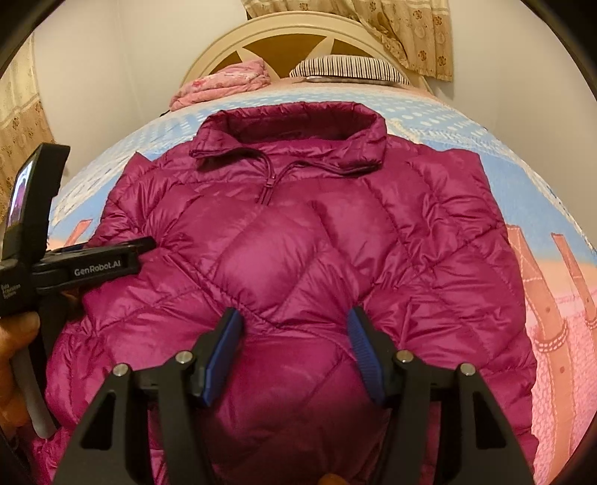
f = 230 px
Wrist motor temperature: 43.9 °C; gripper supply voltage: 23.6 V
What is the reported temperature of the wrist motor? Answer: 43.9 °C
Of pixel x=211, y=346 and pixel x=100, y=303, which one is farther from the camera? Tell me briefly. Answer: Pixel x=100, y=303, it's more distant.
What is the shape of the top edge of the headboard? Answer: A rounded arch
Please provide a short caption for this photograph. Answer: Quilted magenta jacket laid on a bed
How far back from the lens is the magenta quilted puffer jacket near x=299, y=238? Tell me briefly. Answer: 12.9 centimetres from the camera.
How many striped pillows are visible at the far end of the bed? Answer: There is one striped pillow visible.
